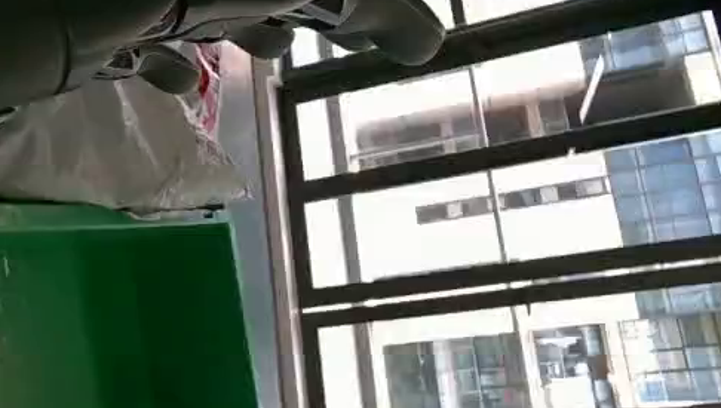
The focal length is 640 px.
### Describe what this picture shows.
A tilted view from beside a barred window shows a pale building with glass panes outside, with a bright green surface and a crumpled whitish plastic bag on the left and dark gripper fingers at the top.

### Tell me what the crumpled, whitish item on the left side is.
It looks like a plastic bag or wrapping.

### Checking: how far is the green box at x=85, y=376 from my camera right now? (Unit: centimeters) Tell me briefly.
Maybe 53 cm.

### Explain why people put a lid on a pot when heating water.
A lid traps heat and steam, so the water heats up faster.

